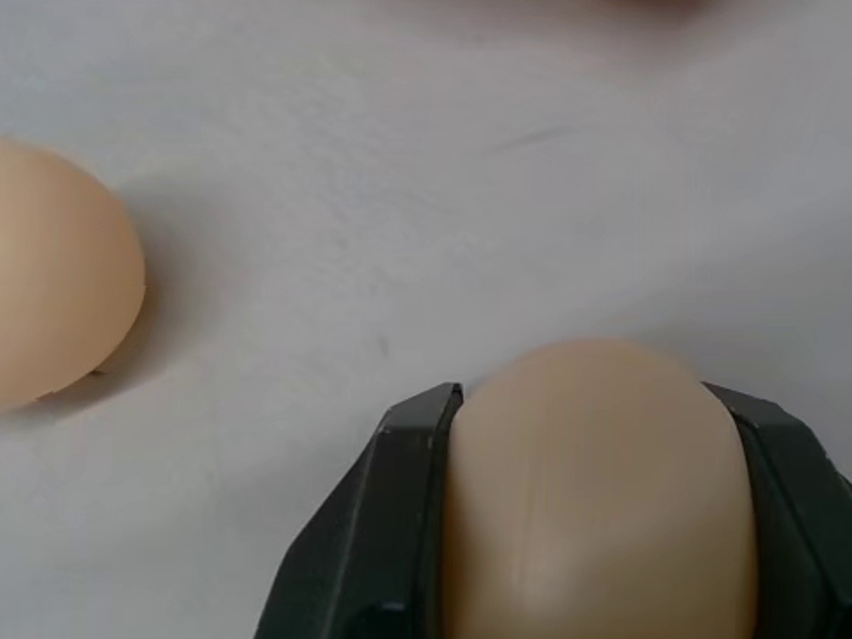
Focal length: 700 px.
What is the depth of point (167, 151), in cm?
12.7
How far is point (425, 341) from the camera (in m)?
0.109
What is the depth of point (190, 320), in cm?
11.5
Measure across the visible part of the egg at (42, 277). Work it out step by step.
True size ≈ 3.5 cm
Opposite edges: (42, 151), (42, 396)
Size in pixels = 396 - 151 = 245 px
